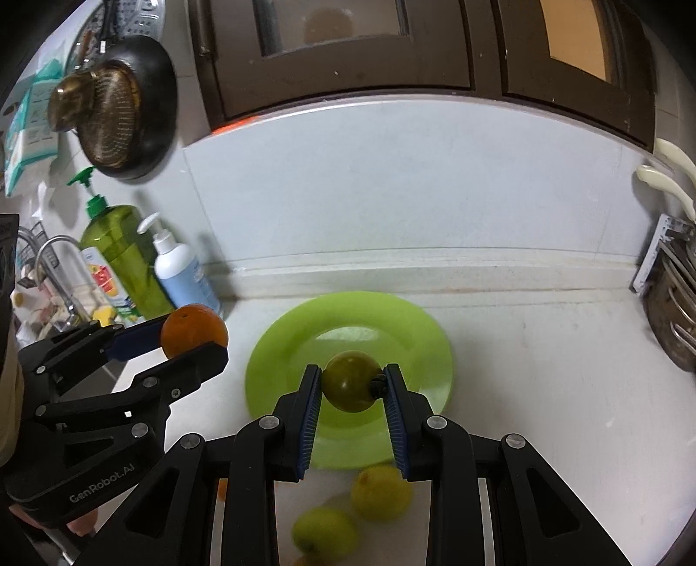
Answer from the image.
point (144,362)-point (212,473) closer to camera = point (212,473)
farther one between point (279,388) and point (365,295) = point (365,295)
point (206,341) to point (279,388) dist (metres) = 0.161
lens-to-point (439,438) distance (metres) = 0.070
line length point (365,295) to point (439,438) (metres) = 0.280
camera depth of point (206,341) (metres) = 0.128
